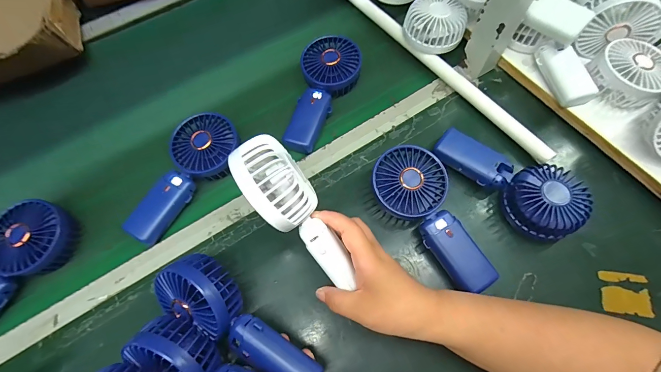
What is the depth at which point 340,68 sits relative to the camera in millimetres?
464

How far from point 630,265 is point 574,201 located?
0.11 meters

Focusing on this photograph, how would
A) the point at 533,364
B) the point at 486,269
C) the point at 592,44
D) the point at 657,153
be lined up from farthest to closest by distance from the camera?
1. the point at 592,44
2. the point at 657,153
3. the point at 486,269
4. the point at 533,364

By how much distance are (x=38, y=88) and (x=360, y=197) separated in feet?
1.78

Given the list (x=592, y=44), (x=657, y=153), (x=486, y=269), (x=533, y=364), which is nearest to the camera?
(x=533, y=364)

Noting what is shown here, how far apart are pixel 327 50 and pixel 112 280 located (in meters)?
0.41

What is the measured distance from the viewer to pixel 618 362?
0.895 feet

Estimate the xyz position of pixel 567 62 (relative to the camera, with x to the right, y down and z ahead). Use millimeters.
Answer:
(313, -164, 433)

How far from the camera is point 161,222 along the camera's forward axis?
0.40 meters

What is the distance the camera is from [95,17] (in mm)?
577

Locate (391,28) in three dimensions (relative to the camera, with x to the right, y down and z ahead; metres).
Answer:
(0.097, -0.250, 0.517)

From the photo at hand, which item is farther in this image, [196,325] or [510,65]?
[510,65]

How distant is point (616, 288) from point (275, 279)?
1.271 ft

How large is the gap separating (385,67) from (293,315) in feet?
1.28

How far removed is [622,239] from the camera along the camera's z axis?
395mm

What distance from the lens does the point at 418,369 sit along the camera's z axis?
1.117ft

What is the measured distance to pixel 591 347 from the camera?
0.28 m

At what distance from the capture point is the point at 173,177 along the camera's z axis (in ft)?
1.36

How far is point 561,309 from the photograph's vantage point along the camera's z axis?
300 mm

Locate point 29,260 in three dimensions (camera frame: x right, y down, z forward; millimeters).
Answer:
(-346, 86, 372)

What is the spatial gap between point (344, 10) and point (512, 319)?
52.1cm

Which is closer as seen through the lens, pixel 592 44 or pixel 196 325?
pixel 196 325

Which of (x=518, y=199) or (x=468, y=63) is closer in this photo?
(x=518, y=199)
